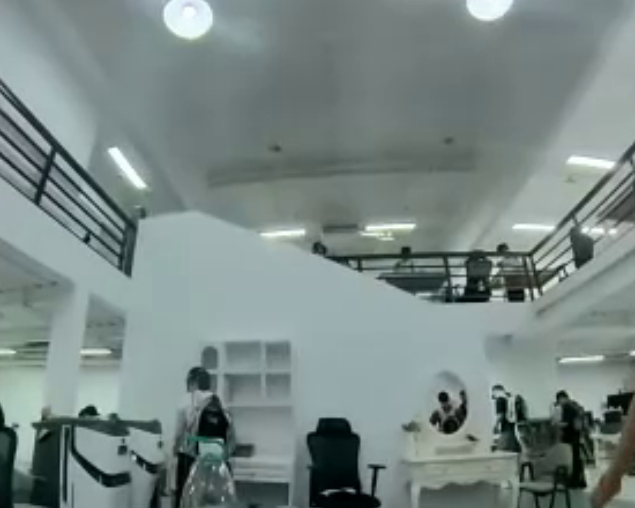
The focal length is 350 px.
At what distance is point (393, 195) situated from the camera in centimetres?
774.4

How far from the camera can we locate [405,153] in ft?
22.125

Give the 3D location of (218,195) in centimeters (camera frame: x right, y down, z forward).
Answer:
(-199.6, -125.6, 709.6)

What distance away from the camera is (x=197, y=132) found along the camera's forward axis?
5.691m

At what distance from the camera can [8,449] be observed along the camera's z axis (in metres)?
1.070

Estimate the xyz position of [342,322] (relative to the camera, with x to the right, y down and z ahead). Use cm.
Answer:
(26.8, 68.3, 354.1)

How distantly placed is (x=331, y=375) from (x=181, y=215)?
2.656 m

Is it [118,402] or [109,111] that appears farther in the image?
[109,111]

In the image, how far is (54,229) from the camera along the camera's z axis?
2627 mm

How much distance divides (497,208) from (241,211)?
5.323 meters

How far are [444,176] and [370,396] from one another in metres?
5.382

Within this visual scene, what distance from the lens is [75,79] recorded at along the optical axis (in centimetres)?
351.3

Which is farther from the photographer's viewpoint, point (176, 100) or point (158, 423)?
point (176, 100)

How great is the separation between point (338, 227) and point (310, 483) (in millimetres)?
6368

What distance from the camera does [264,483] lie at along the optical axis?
2798 mm

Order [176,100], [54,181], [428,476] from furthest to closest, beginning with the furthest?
[176,100]
[54,181]
[428,476]

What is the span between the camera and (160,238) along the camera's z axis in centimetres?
407.0

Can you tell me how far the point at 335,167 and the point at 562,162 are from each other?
416.1 centimetres

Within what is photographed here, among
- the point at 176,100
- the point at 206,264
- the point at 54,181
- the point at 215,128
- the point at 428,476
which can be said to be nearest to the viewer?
the point at 428,476

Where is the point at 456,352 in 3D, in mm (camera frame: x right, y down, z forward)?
(1443, 949, 3441)

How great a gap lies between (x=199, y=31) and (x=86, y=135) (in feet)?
5.832

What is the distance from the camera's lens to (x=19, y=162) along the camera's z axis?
254.9 cm

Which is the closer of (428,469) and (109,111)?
(428,469)
